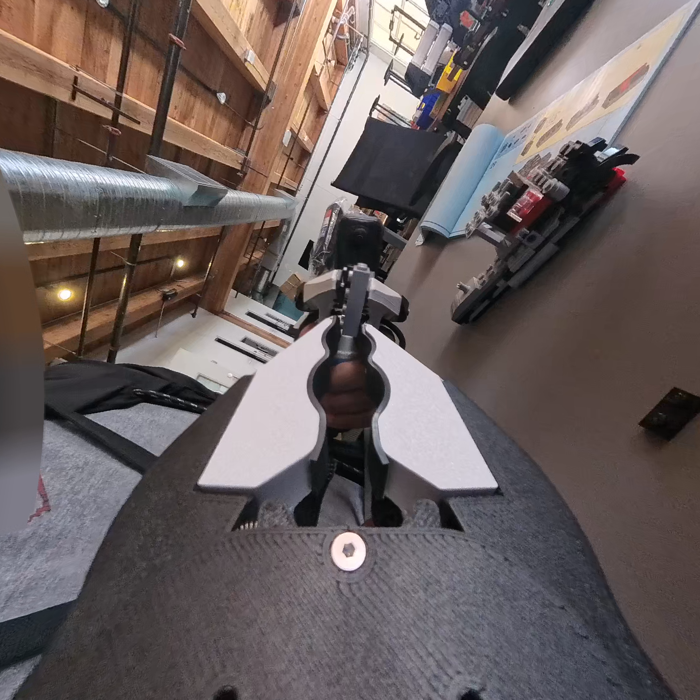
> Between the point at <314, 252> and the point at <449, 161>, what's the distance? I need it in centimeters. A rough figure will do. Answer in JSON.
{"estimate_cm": 106}
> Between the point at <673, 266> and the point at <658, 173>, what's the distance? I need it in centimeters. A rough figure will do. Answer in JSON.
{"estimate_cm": 6}
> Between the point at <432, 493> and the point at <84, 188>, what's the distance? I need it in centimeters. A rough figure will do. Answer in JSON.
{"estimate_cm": 267}
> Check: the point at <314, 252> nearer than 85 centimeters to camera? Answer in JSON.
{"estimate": false}
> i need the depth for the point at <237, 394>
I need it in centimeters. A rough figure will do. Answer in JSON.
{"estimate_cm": 9}
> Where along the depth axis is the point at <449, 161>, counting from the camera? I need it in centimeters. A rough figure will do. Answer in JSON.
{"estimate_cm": 94}
